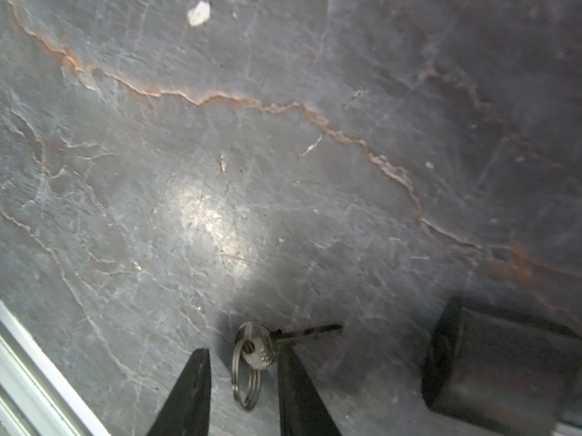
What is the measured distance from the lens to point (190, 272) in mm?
101

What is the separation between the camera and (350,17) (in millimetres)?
83

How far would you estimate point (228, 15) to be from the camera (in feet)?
0.279

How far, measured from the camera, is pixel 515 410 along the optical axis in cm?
8.6

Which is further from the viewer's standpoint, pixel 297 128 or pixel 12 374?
pixel 12 374

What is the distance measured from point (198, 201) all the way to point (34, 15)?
0.094 m

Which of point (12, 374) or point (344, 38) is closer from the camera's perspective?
point (344, 38)

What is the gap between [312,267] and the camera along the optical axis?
96 millimetres

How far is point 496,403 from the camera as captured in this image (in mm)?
86

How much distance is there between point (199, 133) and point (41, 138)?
2.79 inches

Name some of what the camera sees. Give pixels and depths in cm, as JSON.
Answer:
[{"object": "key", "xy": [266, 344], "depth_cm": 10.1}, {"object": "desk", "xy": [155, 147], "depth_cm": 9.4}, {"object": "black padlock", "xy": [501, 367], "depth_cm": 8.4}]

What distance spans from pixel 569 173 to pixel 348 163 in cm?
5.5

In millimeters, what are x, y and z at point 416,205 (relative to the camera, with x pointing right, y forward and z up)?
(36, 90, 4)

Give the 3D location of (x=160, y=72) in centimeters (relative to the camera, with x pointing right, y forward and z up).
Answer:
(-4.6, 8.9, 4.8)

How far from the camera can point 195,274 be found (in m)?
0.101

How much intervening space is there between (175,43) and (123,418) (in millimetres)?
149

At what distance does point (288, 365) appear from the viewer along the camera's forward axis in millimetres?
84
